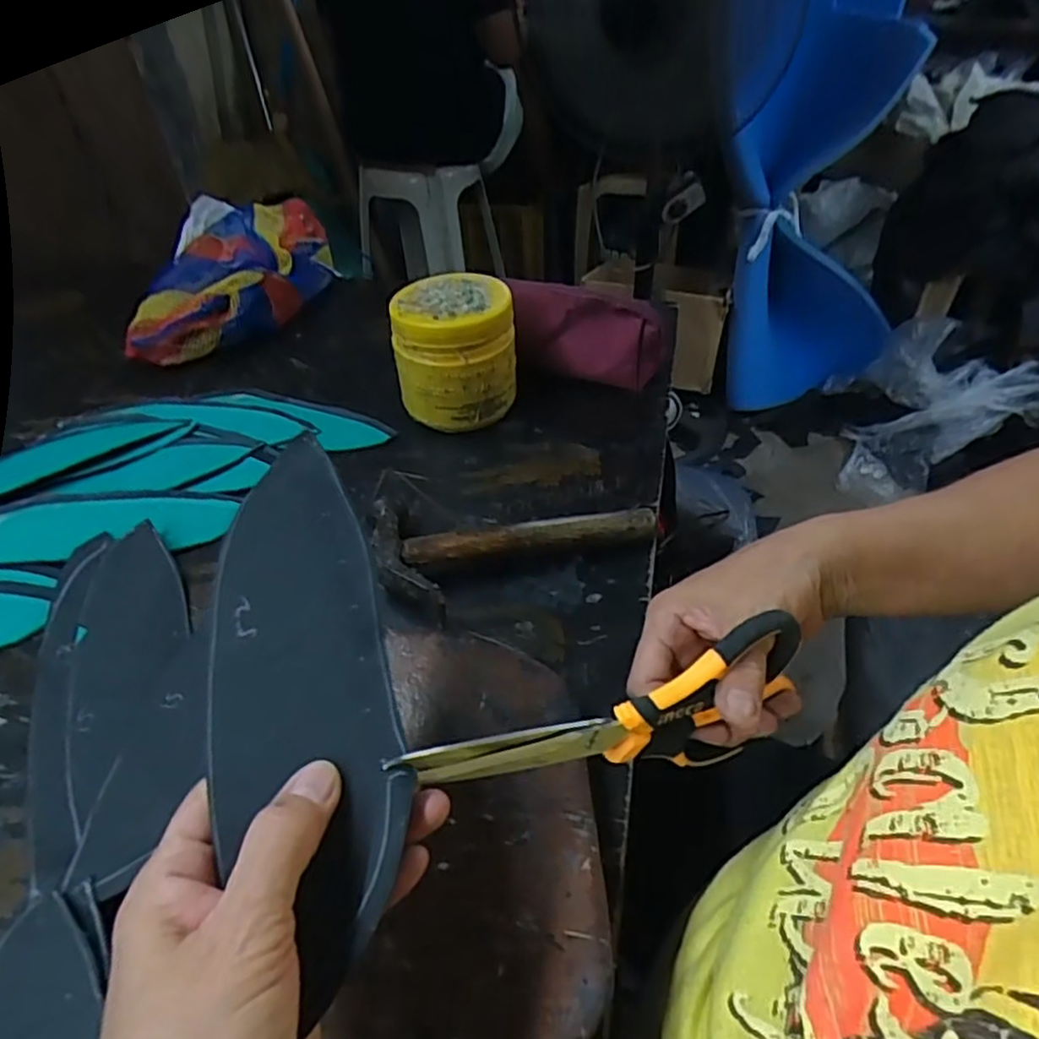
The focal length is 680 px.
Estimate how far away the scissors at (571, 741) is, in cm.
28.2
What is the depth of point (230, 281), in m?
0.698
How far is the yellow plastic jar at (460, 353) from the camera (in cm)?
56.0
